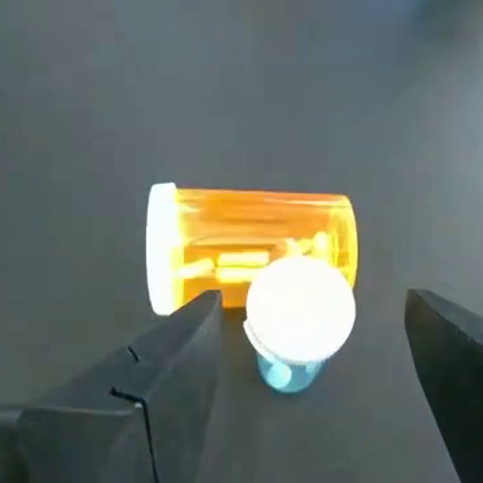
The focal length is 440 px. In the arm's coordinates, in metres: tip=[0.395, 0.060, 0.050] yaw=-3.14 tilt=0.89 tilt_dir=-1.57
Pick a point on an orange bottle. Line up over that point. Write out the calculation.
Orange bottle: pixel (252, 252)
Going straight down, the gripper lands at: (326, 313)
Error right in the picture ≈ -0.021 m
Error up in the picture ≈ 0.033 m
Picture right, in the arm's axes = (cos(yaw), sin(yaw)) = (cos(-3.14), sin(-3.14)) = (-1.000, -0.002)
Picture up, in the arm's axes = (-sin(yaw), cos(yaw)) = (0.002, -1.000)
Move = error right × picture right + error up × picture up = -0.021 × (-1.000, -0.002) + 0.033 × (0.002, -1.000) = (0.021, -0.033) m
Goal = tip + move = (0.395, 0.060) + (0.021, -0.033) = (0.416, 0.027) m
Length of the move = √(0.021² + (-0.033)²) = 0.039 m
Lined up to begin with (within 0.02 m)? 0.039 ≥ 0.02, so no
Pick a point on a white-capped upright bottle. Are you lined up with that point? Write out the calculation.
White-capped upright bottle: pixel (298, 322)
Going straight down, the gripper lands at: (326, 313)
Error right in the picture ≈ -0.007 m
Error up in the picture ≈ -0.005 m
Picture right, in the arm's axes = (cos(yaw), sin(yaw)) = (cos(-3.14), sin(-3.14)) = (-1.000, -0.002)
Picture up, in the arm's axes = (-sin(yaw), cos(yaw)) = (0.002, -1.000)
Move = error right × picture right + error up × picture up = -0.007 × (-1.000, -0.002) + (-0.005) × (0.002, -1.000) = (0.007, 0.005) m
Goal = tip + move = (0.395, 0.060) + (0.007, 0.005) = (0.402, 0.065) m
Length of the move = √(0.007² + 0.005²) = 0.009 m
Lined up (within 0.02 m)? 0.009 < 0.02, so yes
